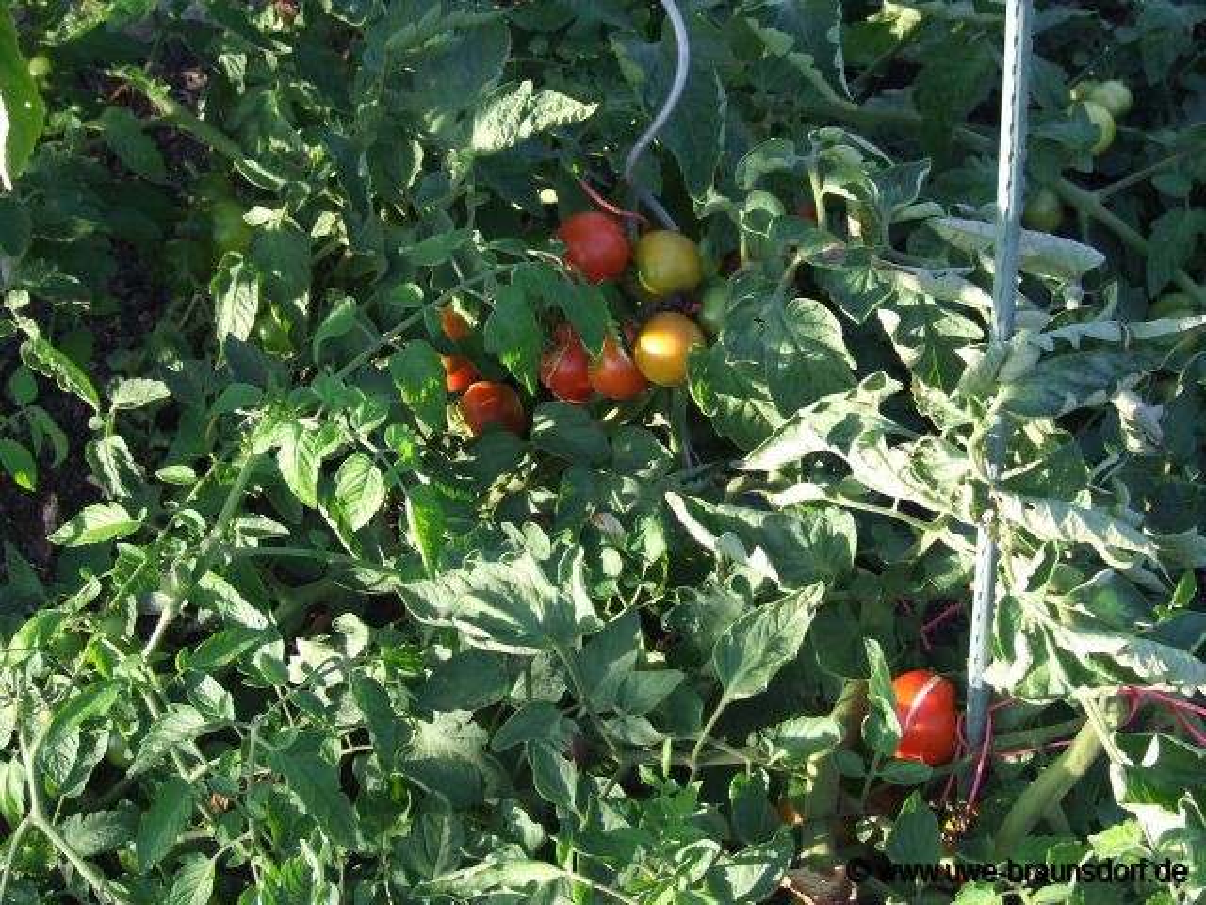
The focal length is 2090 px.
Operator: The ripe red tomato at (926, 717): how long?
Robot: 0.2 ft
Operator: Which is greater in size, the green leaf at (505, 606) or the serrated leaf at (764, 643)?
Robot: the green leaf
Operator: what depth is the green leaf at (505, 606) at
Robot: 4.2 ft
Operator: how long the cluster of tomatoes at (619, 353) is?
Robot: 0.7 ft
